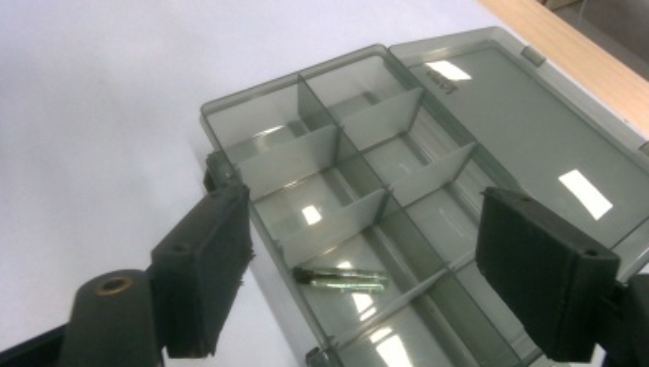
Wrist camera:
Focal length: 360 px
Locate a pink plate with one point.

Not in the image

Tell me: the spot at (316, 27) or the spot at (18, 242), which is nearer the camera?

The spot at (18, 242)

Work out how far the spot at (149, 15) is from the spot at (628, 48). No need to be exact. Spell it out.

Sixty-seven inches

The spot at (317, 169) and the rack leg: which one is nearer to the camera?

No rack leg visible

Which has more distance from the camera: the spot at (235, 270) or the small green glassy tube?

The small green glassy tube

